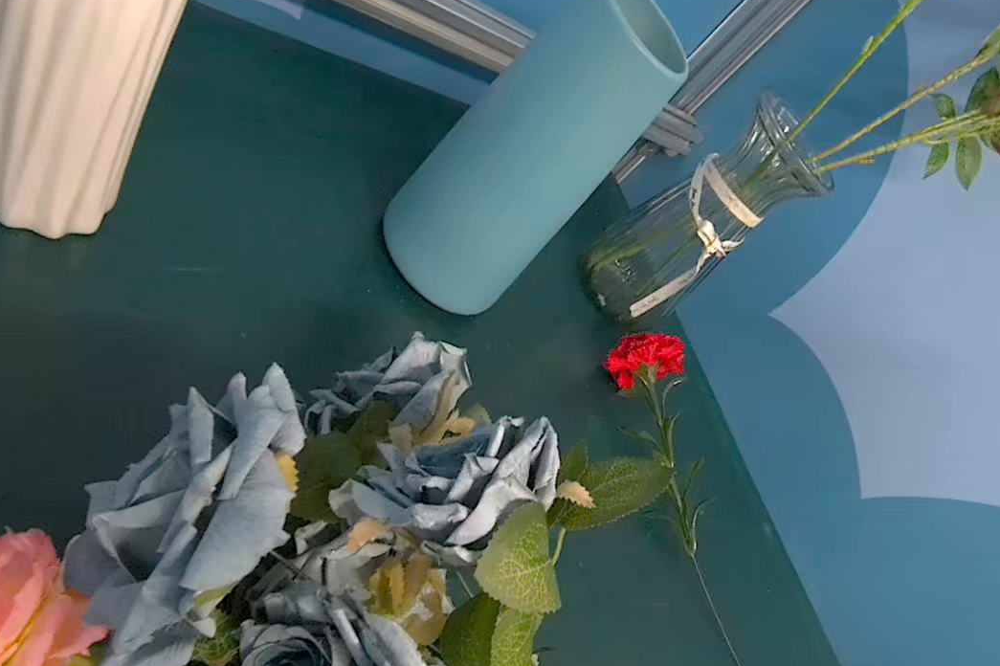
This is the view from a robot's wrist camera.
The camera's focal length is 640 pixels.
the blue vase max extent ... 215 millimeters.
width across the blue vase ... 80 millimeters.
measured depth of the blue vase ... 349 millimeters.
